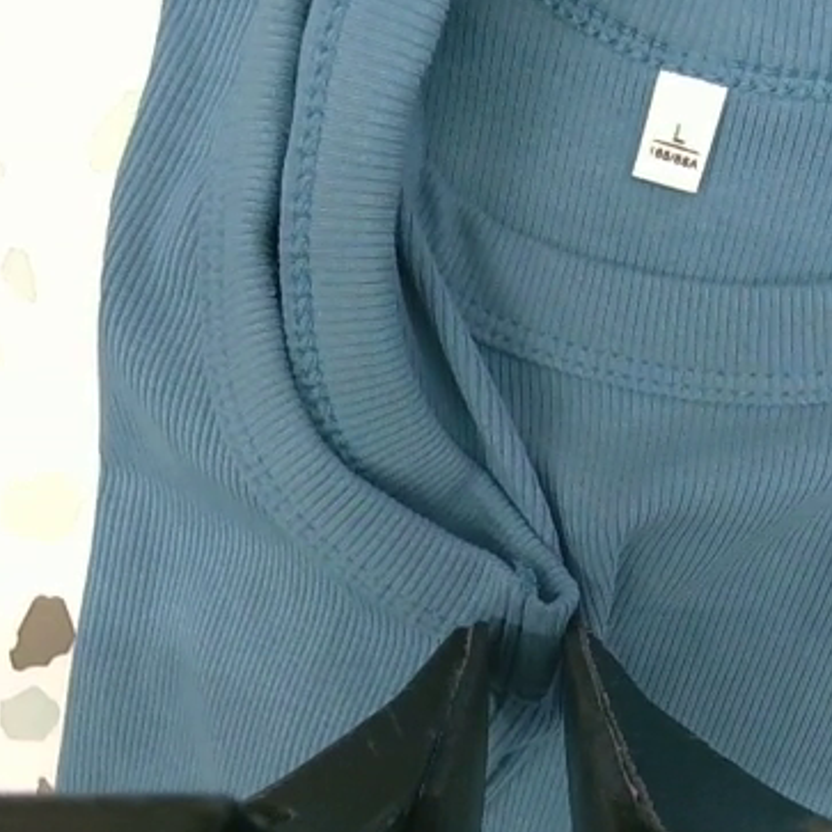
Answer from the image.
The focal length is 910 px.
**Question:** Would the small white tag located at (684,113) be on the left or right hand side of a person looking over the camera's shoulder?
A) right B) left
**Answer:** A

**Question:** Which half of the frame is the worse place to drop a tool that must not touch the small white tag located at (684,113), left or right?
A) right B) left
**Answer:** A

